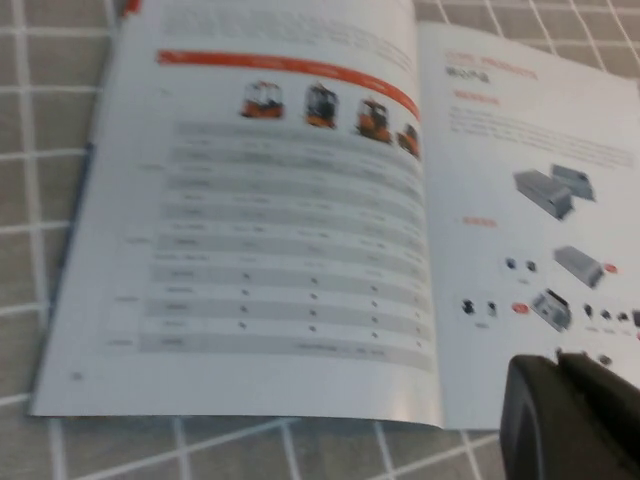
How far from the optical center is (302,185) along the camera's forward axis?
35.9 centimetres

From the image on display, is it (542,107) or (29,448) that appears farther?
(542,107)

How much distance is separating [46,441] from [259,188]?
16.9cm

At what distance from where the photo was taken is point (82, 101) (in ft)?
1.20

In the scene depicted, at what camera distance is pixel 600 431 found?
0.275 feet

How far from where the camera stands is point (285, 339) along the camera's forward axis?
0.32 m

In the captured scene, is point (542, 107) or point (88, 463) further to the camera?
point (542, 107)

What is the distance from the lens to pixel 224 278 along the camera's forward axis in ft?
1.06

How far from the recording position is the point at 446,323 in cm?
36.5

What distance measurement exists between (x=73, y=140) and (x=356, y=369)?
208 mm

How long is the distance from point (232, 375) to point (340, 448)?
0.07 meters

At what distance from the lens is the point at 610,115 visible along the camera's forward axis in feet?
1.69

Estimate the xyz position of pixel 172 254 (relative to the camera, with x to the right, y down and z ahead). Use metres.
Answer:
(-0.077, 0.004, 0.323)

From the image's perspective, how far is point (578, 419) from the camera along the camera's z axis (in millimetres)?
86

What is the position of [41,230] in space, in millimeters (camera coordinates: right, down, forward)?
(-145, -9, 323)

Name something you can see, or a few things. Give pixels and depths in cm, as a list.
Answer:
- booklet [299, 219]: 34.9 cm

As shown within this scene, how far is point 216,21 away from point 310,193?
13.5 cm

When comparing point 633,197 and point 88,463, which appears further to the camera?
point 633,197
